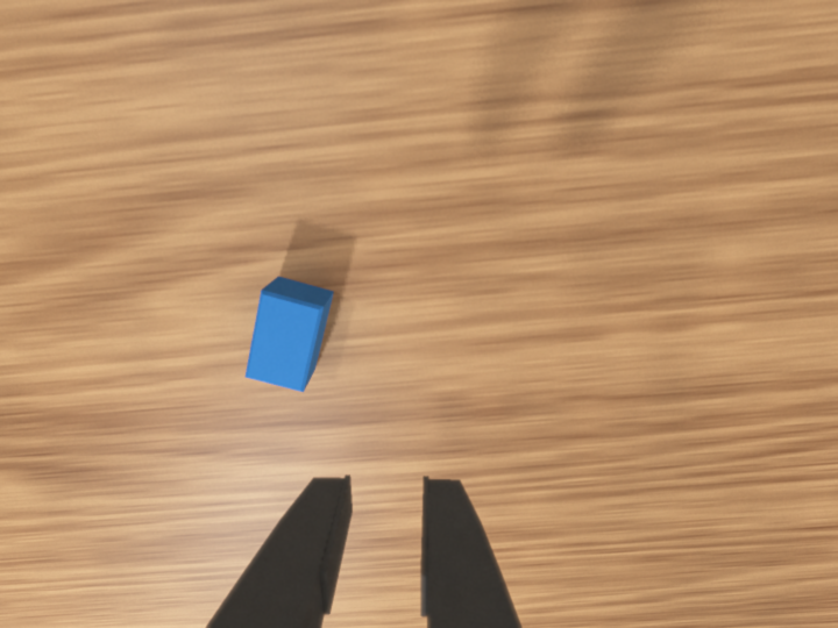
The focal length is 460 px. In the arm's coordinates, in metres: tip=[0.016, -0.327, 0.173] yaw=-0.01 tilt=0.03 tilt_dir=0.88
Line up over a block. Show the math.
Block: pixel (288, 333)
Where the gripper would land: (401, 359)
Error right in the image ≈ -0.037 m
Error up in the image ≈ 0.019 m
Image right, in the arm's axes = (cos(yaw), sin(yaw)) = (cos(-0.01), sin(-0.01)) = (1.000, -0.010)
Image up, in the arm's axes = (-sin(yaw), cos(yaw)) = (0.010, 1.000)
Move = error right × image right + error up × image up = -0.037 × (1.000, -0.010) + 0.019 × (0.010, 1.000) = (-0.037, 0.019) m
Target = tip + move = (0.016, -0.327) + (-0.037, 0.019) = (-0.021, -0.308) m
Length of the move = √((-0.037)² + 0.019²) = 0.042 m
Lined up already (within 0.02 m)? 0.042 ≥ 0.02, so no
